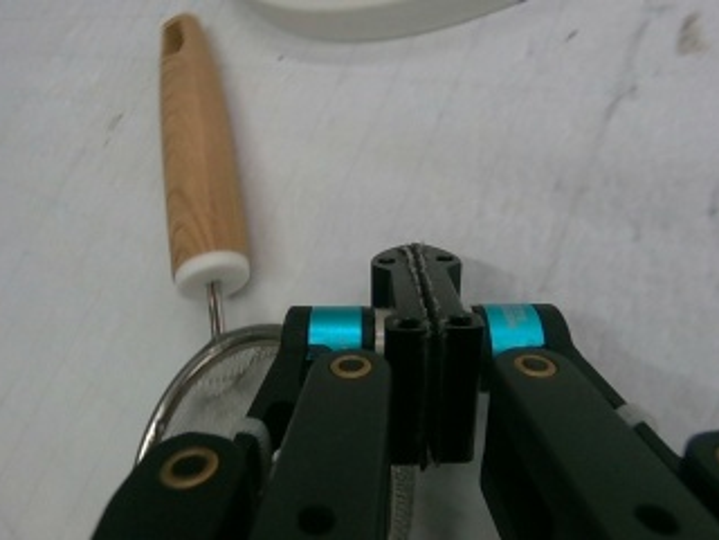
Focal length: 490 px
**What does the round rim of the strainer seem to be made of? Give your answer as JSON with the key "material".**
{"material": "metal"}

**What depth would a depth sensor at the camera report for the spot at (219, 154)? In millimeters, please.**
150

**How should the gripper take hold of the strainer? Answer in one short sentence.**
Open the jaws and grip it by the handle, so the fine mesh isn't bent.

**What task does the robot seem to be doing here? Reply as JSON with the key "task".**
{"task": "positioning a closed gripper over a kitchen strainer, possibly to pick it up"}

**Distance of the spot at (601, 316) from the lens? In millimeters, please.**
93

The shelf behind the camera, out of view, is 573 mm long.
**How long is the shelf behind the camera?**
573 mm

